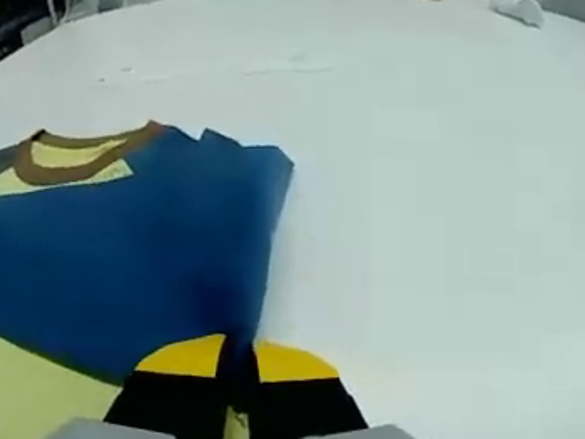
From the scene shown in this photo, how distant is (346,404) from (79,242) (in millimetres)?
160

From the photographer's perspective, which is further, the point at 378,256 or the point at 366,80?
the point at 366,80

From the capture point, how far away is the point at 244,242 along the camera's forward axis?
15.3cm

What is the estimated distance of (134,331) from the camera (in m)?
0.129

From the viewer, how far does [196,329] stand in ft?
0.411

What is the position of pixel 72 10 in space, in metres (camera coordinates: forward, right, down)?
(1.762, -1.466, -1.434)

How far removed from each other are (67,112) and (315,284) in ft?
1.020

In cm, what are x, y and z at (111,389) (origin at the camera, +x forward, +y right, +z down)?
(11.8, -6.9, 7.2)

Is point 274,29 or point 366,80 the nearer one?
point 366,80

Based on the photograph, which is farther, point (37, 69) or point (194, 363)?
point (37, 69)

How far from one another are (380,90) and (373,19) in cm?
28.2

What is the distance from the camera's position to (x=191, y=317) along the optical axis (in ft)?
0.424

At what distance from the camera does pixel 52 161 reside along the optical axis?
0.231m

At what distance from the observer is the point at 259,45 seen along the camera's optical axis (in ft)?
1.301

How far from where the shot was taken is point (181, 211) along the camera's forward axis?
0.173 meters

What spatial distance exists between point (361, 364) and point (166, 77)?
1.104 feet

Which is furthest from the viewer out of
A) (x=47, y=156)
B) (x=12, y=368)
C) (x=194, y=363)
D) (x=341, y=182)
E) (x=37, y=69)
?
(x=37, y=69)

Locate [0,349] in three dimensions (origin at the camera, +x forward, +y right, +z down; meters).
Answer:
(0.120, -0.136, 0.071)

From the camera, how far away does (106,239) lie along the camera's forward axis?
0.167m

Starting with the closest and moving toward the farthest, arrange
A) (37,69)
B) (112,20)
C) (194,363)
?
(194,363) → (37,69) → (112,20)

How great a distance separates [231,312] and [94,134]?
0.225 m

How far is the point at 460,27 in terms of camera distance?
0.471 meters

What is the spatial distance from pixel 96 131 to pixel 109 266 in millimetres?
170
